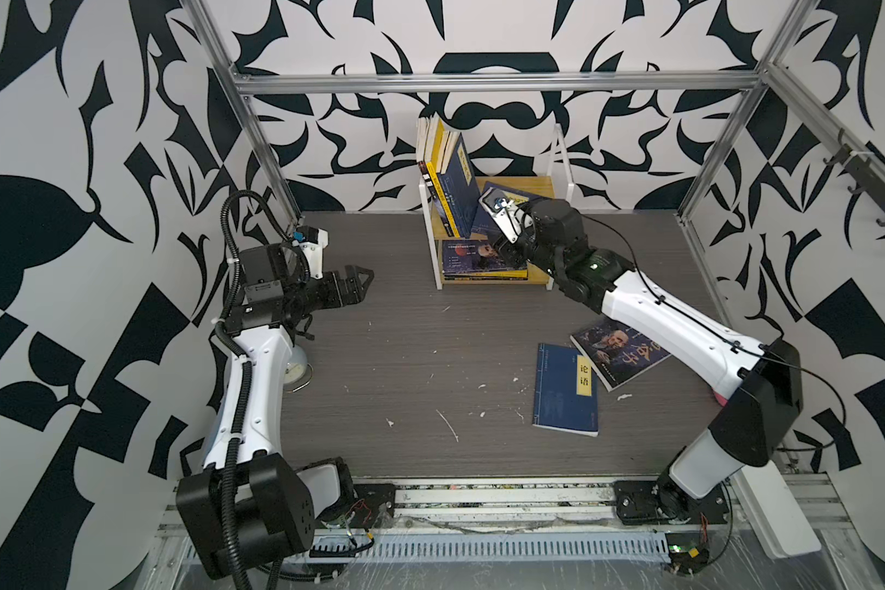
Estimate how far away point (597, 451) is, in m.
0.82
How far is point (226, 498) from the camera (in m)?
0.37
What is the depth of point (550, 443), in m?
0.85
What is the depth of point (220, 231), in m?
0.59
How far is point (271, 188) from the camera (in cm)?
117.5
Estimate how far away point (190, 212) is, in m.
0.84
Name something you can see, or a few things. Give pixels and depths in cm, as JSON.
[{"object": "yellow cartoon cover book", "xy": [440, 186], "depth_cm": 79.3}, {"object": "black book standing on shelf", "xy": [426, 175], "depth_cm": 77.2}]
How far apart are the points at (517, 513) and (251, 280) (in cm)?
60.7
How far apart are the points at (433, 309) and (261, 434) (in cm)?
62.8
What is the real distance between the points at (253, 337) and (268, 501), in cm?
19.9
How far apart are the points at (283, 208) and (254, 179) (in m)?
0.16
